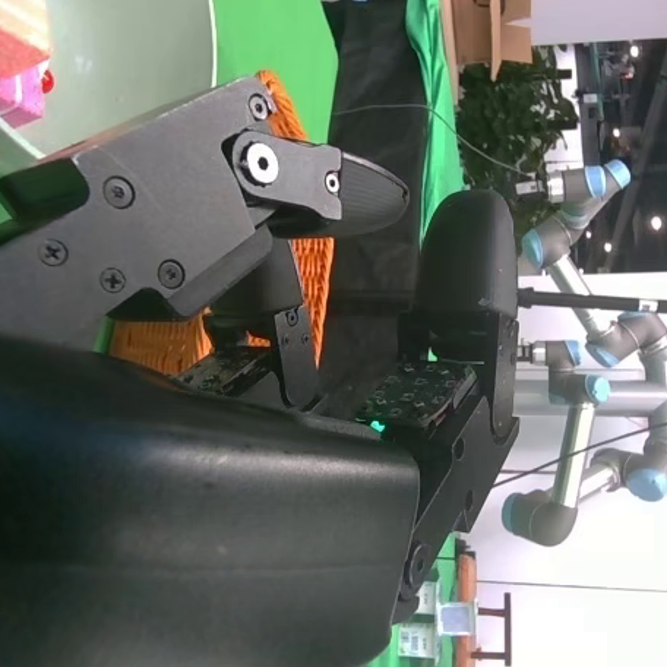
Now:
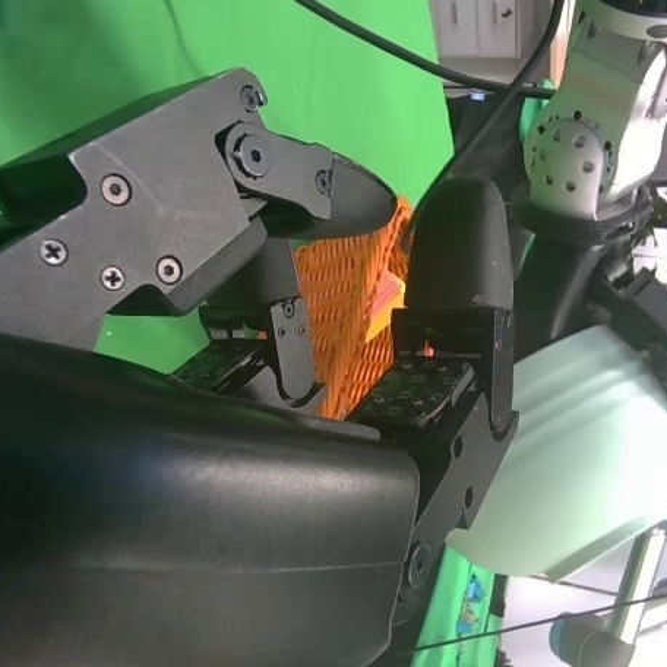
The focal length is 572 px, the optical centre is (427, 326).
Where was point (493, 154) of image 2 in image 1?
[381, 57]
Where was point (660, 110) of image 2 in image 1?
out of view
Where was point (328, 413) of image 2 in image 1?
hidden
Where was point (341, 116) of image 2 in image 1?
out of view
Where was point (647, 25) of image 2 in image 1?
out of view
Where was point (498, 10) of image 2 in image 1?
out of view
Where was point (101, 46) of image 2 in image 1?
out of view
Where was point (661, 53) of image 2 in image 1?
out of view
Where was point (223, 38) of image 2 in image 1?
out of view
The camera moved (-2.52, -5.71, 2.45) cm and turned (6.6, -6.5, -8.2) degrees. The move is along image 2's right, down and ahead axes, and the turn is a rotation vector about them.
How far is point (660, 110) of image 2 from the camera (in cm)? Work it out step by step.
In image 1: out of view, so can't triangulate
Depth ≈ 24.7 cm
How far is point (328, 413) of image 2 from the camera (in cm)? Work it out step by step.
In image 1: hidden, so can't triangulate
Depth ≈ 32.5 cm
